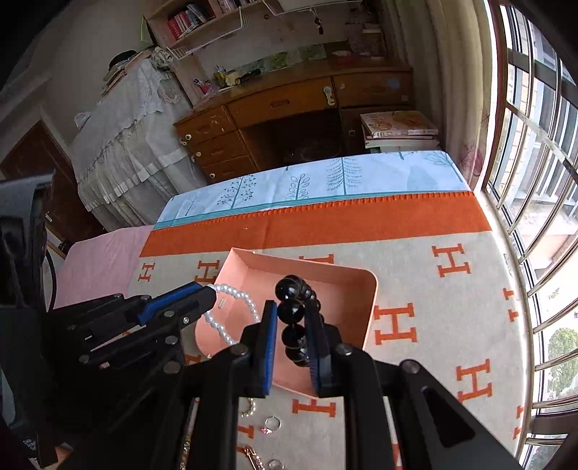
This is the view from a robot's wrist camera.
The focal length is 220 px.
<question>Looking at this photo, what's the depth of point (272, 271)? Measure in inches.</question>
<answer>about 11.1 inches</answer>
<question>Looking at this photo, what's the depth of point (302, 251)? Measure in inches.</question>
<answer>about 11.6 inches</answer>
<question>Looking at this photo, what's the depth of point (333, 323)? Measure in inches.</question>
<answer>about 8.9 inches</answer>
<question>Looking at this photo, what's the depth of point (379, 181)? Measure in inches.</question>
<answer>about 12.9 inches</answer>
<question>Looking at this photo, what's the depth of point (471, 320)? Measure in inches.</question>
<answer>about 6.7 inches</answer>
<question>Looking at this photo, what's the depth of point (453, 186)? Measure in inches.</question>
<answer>about 10.7 inches</answer>
